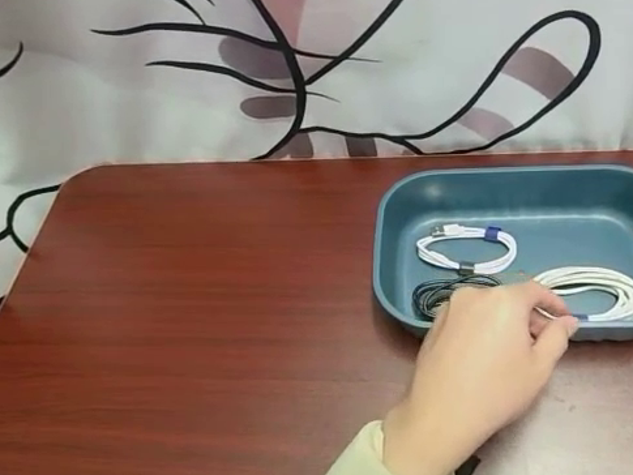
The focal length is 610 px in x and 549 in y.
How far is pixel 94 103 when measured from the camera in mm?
606

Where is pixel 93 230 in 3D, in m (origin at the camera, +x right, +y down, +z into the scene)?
(-0.229, -0.009, 0.673)

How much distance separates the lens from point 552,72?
1.633ft

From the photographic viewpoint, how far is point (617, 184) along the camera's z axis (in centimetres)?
51.7

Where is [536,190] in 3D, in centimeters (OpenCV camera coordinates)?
(20.3, -4.8, 53.8)

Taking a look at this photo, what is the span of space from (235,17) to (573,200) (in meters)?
0.34

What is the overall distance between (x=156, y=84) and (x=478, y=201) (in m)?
0.33

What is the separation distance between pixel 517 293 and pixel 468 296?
0.03 m

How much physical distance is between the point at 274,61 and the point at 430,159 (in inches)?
8.07

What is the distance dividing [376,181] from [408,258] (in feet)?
0.42

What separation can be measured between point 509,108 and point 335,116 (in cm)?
16.6

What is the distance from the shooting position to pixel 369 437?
34.0 centimetres

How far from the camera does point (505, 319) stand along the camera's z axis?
0.33 metres

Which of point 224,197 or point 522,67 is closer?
point 522,67

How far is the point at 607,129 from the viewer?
1.826ft

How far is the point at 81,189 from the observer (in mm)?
731

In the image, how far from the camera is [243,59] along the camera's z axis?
1.722ft

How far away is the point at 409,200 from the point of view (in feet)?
1.76

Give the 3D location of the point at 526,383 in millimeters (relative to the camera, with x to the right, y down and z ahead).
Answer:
(116, 89, 330)
